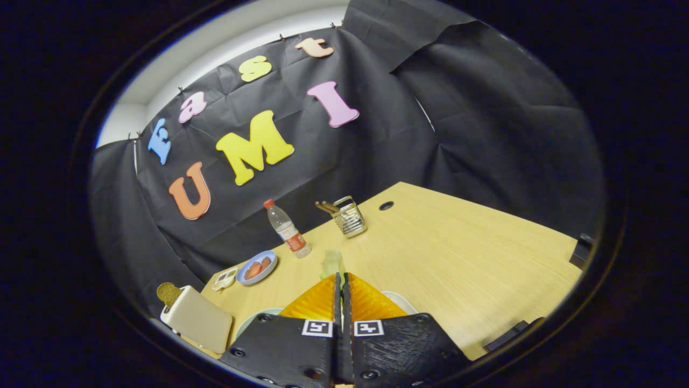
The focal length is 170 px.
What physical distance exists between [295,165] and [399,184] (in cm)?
50.3

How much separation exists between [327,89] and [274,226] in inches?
31.49

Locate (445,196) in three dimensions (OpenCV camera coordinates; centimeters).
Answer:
(29.1, -0.1, 47.0)

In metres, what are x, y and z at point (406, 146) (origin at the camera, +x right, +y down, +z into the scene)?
(0.300, -0.303, 0.854)

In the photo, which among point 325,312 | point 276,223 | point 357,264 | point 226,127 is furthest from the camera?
point 226,127

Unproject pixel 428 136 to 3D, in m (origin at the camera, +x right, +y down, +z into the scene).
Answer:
(0.433, -0.379, 0.833)

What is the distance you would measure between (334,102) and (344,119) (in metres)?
0.123

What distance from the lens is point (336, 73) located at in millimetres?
715

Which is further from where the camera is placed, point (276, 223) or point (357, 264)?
point (276, 223)

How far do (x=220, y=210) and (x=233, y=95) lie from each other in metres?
0.758

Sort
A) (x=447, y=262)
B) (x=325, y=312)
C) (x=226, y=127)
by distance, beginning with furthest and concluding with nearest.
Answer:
(x=226, y=127), (x=447, y=262), (x=325, y=312)

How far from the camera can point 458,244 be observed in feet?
0.912

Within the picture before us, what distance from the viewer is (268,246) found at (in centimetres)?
82.2

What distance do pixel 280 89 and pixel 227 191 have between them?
0.684m

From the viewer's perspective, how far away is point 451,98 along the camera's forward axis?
1.790 feet

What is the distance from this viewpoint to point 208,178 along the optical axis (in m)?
0.696

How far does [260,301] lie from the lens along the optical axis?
351mm

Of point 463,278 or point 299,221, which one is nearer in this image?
point 463,278

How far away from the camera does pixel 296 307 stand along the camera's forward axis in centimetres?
8.2

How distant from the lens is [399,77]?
0.707 metres

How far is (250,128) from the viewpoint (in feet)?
2.365

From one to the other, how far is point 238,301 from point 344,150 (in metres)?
0.874

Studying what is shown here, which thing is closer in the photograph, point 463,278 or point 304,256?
point 463,278
